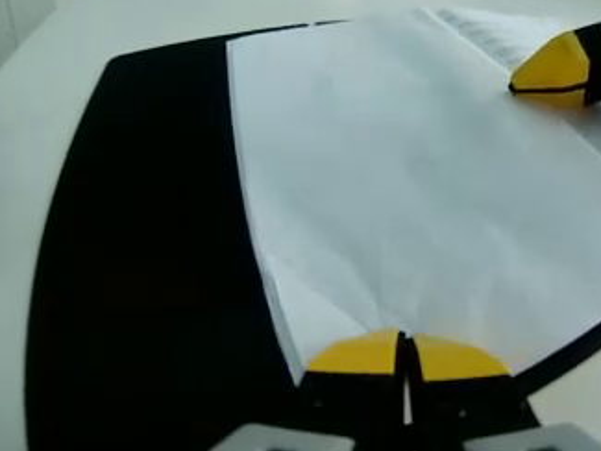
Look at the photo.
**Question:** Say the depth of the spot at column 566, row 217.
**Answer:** 5.7 inches

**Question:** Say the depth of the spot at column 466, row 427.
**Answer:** 2.5 inches

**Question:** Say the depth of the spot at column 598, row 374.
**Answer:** 4.1 inches

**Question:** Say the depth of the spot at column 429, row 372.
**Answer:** 3.4 inches

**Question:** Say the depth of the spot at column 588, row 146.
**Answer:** 6.7 inches

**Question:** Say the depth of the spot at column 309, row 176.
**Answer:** 7.1 inches

